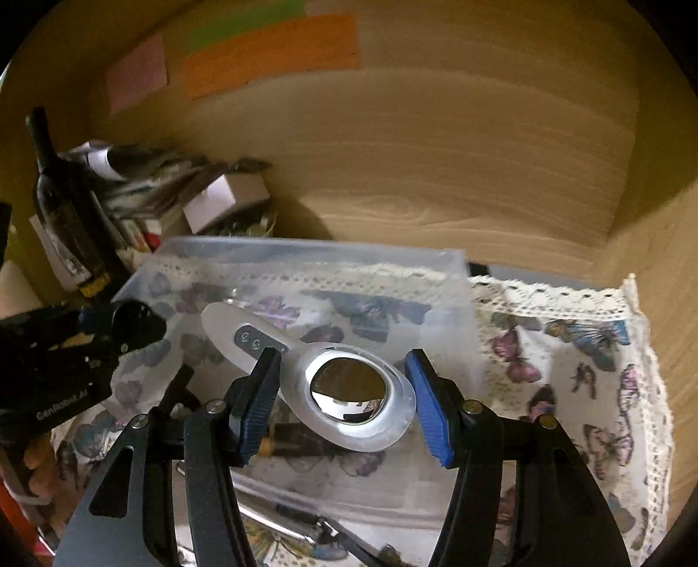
Query: How much distance separates the camera from the spot at 232,322?
Result: 6.5 inches
Query: Could you estimate how far the box @ 306,257 is from the camera?
Result: 8.2 inches
Query: distance from camera to the spot at 468,284?
Result: 5.7 inches
